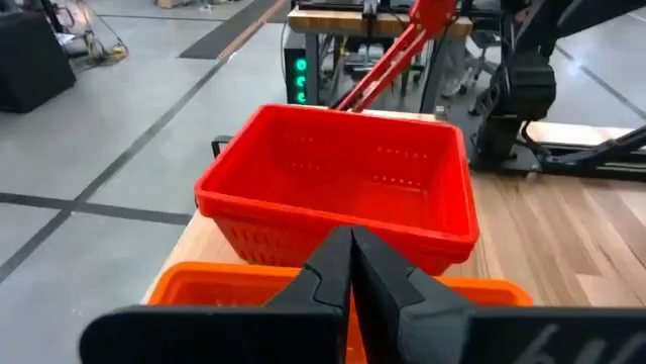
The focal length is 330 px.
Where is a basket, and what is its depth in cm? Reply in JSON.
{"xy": [319, 168], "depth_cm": 28.9}
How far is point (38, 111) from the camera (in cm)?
252.4
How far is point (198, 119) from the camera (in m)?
2.422
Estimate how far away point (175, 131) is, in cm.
229.6
